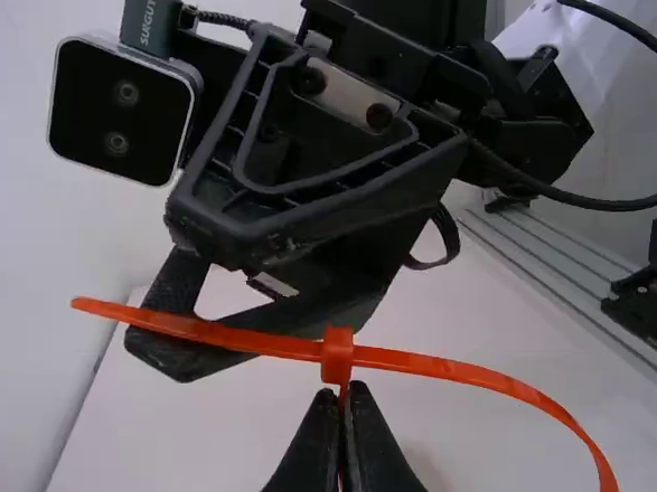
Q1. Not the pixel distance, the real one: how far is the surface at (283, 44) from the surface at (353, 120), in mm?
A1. 29 millimetres

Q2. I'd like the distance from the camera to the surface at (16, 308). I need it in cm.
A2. 54.1 centimetres

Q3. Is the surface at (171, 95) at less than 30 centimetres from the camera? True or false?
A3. true

